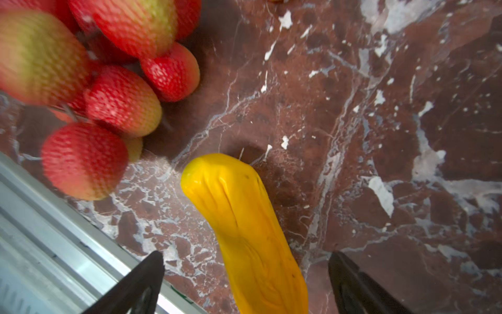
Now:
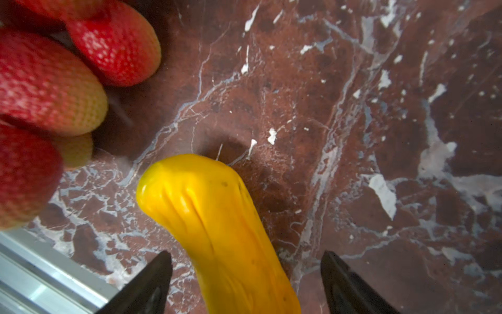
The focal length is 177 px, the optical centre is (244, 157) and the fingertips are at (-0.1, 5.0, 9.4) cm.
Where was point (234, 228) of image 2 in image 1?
[253, 211]
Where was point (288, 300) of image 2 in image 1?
[296, 278]
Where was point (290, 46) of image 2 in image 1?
[301, 71]
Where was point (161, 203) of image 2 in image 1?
[200, 187]
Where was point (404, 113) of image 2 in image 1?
[397, 125]
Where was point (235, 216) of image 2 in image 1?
[254, 202]
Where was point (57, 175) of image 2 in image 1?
[125, 165]
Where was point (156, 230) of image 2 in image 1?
[186, 219]
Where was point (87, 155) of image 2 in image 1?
[138, 153]
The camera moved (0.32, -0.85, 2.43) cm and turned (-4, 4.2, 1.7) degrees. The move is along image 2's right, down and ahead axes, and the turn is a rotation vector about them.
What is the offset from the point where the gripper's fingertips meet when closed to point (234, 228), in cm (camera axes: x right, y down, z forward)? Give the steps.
In image 1: (253, 211)
Lens distortion: small
Without the rotation = (253, 211) rotated by (4, -4.2, -1.7) degrees = (241, 198)
Parallax in y = 198 - 228 = -30 px
Pixels from centre = 198 - 157 = 41 px
Depth = (focal length × move down - pixels from centre × move ahead) / parallax = (177 × (-0.85) - 41 × 2.43) / (-30) = (-150.45 - 99.63) / (-30) = -250.08 / (-30) = 8.3 cm
Right of the camera ≈ -0.5 cm
Down from the camera ≈ 3.1 cm
From the fingertips = (right, down, depth) - fingertips = (-0.5, 3.1, 8.3) - (-0.1, 5.0, 9.4) = (-0.4, -1.9, -1.1) cm
Is that point where the fingertips would close? no
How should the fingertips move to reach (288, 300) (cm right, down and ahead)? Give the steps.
In image 1: (296, 278)
Lens distortion: small
Without the rotation = (296, 278) rotated by (4, -4.2, -1.7) degrees = (283, 257)
Parallax in y = 257 - 300 = -43 px
Pixels from centre = 257 - 157 = 100 px
Depth = (focal length × move down - pixels from centre × move ahead) / parallax = (177 × (-0.85) - 100 × 2.43) / (-43) = (-150.45 - 243) / (-43) = -393.45 / (-43) = 9.2 cm
Right of the camera ≈ 2.3 cm
Down from the camera ≈ 6.9 cm
From the fingertips = (right, down, depth) - fingertips = (2.3, 6.9, 9.2) - (-0.1, 5.0, 9.4) = (2.4, 1.9, -0.2) cm
Is that point where the fingertips would close? maybe
